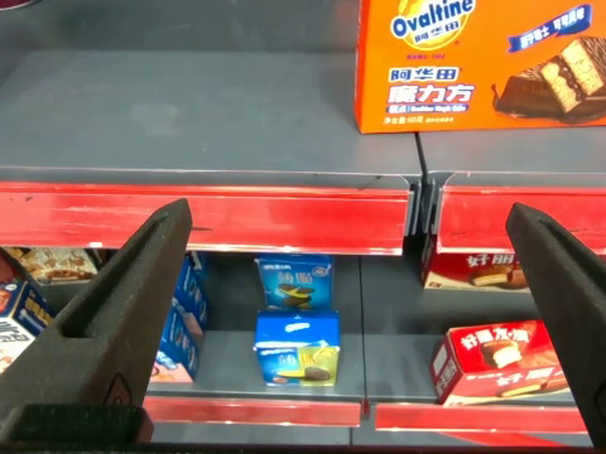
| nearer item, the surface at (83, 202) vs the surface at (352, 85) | surface at (83, 202) |
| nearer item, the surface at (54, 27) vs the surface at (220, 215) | surface at (220, 215) |
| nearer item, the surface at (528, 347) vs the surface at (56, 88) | surface at (56, 88) |
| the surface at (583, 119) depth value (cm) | 24.4 |
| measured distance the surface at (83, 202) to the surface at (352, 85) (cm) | 19.1 |
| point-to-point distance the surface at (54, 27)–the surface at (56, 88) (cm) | 10.5 |
